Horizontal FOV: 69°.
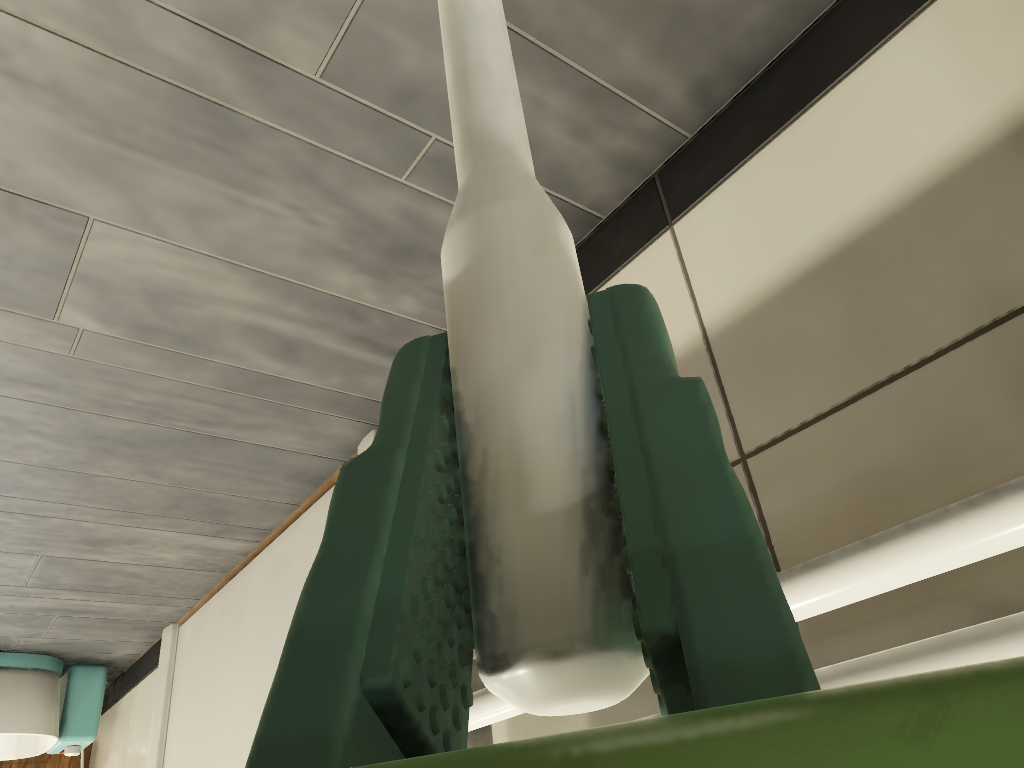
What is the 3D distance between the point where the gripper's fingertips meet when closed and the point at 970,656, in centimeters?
21.4

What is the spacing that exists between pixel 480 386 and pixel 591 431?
0.018 metres

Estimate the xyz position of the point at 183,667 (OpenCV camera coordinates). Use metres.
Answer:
(-0.601, 0.519, 1.371)

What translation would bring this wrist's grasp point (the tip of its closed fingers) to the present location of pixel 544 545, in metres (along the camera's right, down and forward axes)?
(0.000, 0.032, -0.052)

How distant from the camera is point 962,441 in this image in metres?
0.368

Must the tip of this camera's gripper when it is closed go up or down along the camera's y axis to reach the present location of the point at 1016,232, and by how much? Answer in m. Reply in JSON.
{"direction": "up", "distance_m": 0.064}

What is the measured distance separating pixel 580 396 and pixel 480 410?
1.4 centimetres

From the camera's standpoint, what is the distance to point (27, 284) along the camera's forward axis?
0.631m

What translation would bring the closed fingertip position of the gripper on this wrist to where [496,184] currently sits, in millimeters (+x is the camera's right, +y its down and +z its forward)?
(-7, -23, -16)

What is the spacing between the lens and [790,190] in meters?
0.491

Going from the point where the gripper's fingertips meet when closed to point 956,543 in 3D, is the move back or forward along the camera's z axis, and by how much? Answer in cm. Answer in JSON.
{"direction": "forward", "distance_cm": 12.2}

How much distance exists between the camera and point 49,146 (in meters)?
0.520

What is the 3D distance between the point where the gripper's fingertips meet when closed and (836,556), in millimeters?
218

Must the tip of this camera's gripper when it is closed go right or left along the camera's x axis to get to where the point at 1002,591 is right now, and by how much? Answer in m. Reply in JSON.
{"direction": "right", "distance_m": 0.218}

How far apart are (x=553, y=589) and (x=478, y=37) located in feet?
0.390

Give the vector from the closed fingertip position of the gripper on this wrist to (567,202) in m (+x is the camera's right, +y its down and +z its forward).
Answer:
(0.042, -0.140, 0.478)

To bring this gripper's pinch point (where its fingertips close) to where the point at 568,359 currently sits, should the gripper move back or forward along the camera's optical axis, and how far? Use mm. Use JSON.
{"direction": "back", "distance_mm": 36}

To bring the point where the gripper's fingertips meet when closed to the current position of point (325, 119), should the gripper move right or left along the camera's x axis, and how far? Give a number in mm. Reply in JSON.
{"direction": "left", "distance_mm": 136}

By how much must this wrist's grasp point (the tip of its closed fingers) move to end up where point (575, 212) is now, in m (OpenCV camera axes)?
(0.050, -0.134, 0.489)

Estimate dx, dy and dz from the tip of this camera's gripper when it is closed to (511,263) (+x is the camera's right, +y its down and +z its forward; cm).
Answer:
(-0.4, -0.8, -2.8)
